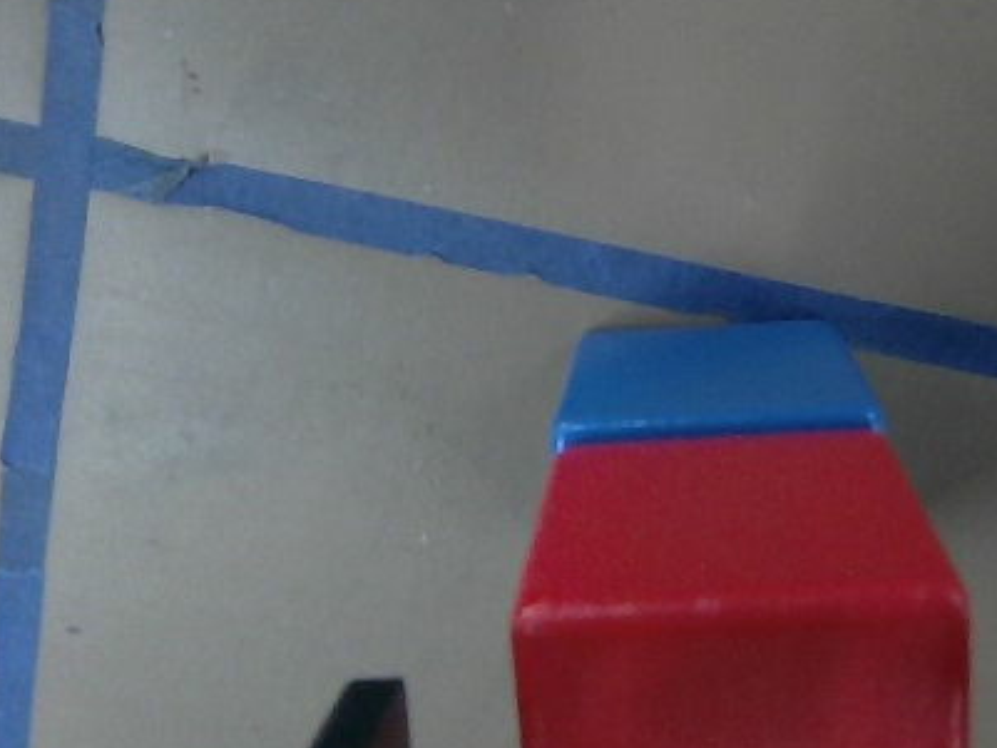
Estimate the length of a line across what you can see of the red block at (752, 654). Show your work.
Real size ≈ 4.9 cm
Opposite edges: (515, 654), (965, 654)
Apparent size = 965 - 515 = 450 px
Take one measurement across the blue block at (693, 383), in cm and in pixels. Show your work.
Real size ≈ 4.7 cm
Opposite edges: (564, 392), (862, 373)
Apparent size = √((862 - 564)² + (392 - 373)²) = 299 px
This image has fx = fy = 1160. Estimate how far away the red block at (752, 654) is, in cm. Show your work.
Depth = focal length × real size / apparent size = 1160 × 4.9 / 450 = 12.6 cm
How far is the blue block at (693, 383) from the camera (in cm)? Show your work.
Depth = focal length × real size / apparent size = 1160 × 4.7 / 299 = 18.2 cm
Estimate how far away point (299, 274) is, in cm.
21.3
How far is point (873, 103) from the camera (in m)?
0.206
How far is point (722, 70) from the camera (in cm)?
20.5
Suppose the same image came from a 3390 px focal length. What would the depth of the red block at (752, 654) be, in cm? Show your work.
Depth = focal length × real size / apparent size = 3390 × 4.9 / 450 = 36.9 cm
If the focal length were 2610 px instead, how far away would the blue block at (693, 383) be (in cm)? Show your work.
Depth = focal length × real size / apparent size = 2610 × 4.7 / 299 = 41.0 cm
